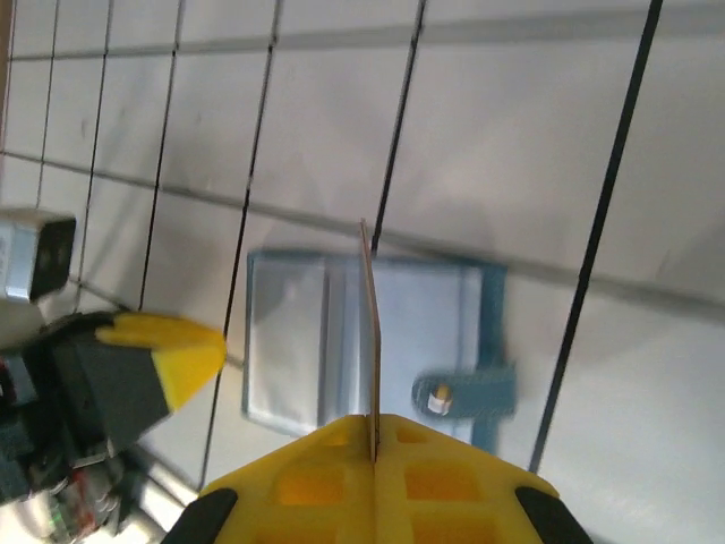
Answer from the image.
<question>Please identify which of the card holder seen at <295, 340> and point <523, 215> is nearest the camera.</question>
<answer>point <523, 215></answer>
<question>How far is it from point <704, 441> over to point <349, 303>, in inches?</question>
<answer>6.0in</answer>
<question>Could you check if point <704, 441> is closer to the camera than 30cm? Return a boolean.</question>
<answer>true</answer>
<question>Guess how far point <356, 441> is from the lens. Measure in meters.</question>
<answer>0.078m</answer>
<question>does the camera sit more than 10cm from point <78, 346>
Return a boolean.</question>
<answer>true</answer>
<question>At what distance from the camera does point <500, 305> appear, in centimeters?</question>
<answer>19.3cm</answer>
